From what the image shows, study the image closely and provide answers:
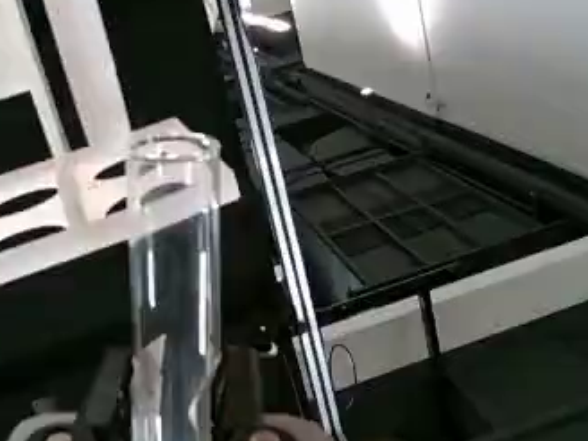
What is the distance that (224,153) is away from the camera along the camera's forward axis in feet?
4.54

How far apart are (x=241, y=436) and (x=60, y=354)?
4.672 ft

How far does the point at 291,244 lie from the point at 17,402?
66.0 cm

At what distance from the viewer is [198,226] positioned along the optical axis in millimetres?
131

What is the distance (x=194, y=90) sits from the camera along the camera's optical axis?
52.21 inches

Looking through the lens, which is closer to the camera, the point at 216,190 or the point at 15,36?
the point at 216,190

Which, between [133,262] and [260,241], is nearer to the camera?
[133,262]

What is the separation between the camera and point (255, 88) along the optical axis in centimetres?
132.9

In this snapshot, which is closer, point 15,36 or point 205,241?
point 205,241

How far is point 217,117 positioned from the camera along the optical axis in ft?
4.45

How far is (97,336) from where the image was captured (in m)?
1.45

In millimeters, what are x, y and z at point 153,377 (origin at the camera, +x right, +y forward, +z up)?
(-28, 137, -31)

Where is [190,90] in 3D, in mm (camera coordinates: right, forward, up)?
(-201, 1324, 253)

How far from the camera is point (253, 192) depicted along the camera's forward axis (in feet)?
4.67

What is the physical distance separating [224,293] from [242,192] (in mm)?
220

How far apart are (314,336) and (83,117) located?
1.44 m

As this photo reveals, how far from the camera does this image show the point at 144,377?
13.8 centimetres
